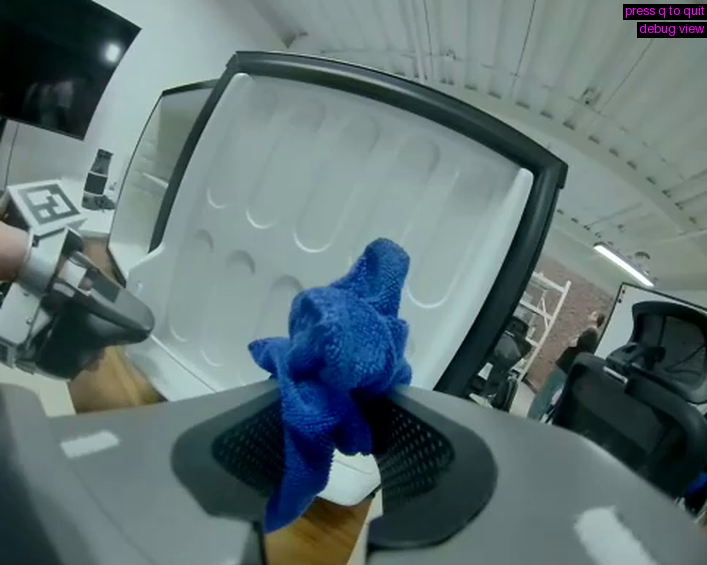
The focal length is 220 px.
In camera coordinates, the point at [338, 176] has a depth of 19.9 cm.
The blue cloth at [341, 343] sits 7.5 cm from the camera.
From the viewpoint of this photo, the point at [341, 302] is 8.4 cm away.
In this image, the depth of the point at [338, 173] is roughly 19.9 cm.
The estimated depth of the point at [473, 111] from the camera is 17.0 cm.
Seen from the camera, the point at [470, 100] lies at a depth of 156.2 cm.
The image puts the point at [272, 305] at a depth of 22.2 cm.
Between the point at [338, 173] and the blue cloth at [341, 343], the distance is 17.8 cm.
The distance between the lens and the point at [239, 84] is 17.9 cm.
